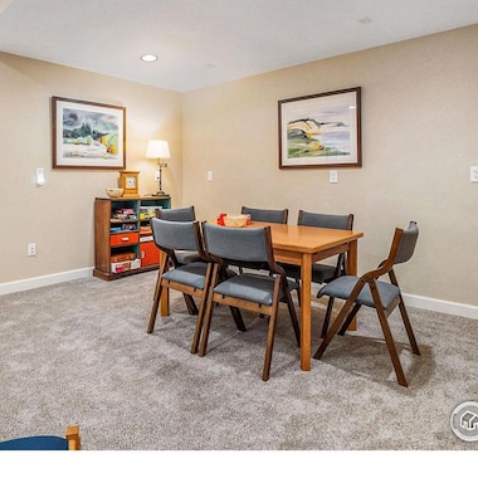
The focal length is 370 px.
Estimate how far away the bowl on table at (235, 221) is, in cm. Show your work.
Edge pixels: (224, 220), (249, 220)
True size ≈ 18.7 cm
Size in pixels = 249 − 224 = 25 px
Distance = focal length × true size ÷ size in pixels = 370 × 18.7 ÷ 25 = 276.8 cm
